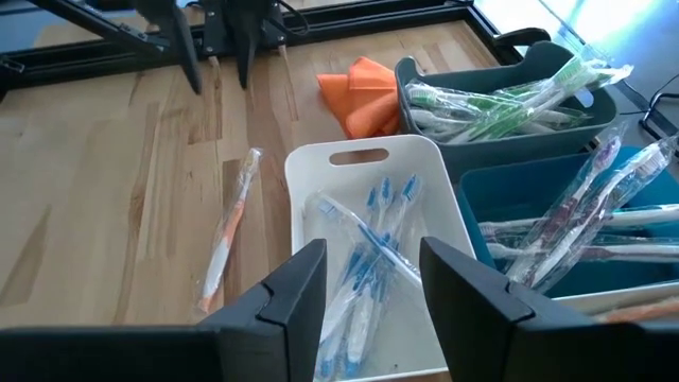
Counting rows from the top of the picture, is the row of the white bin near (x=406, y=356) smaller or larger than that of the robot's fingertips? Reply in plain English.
The row number is larger for the white bin near (x=406, y=356).
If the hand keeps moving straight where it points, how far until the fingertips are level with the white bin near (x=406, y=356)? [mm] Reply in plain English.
Moving straight along its axis, the tool tip reaches the level of the white bin near (x=406, y=356) after 114mm.
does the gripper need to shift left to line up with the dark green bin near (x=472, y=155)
No.
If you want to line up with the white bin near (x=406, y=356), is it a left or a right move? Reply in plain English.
To line up with the white bin near (x=406, y=356), the gripper must shift right.
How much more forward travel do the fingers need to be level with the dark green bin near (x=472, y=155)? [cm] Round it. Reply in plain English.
Measured along the approach axis, the fingertips are short of the dark green bin near (x=472, y=155) by 21cm.
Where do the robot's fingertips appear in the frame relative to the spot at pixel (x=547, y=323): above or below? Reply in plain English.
The robot's fingertips appear above the spot at pixel (x=547, y=323) in the frame.
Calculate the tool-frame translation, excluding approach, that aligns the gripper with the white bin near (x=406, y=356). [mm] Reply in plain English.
To line the gripper up with the white bin near (x=406, y=356) in its own frame, it should move 38mm right and 164mm down.
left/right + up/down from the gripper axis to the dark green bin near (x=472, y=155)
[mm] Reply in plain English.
Aligning the claw with the dark green bin near (x=472, y=155) in the gripper's frame takes 105mm right and 25mm down.
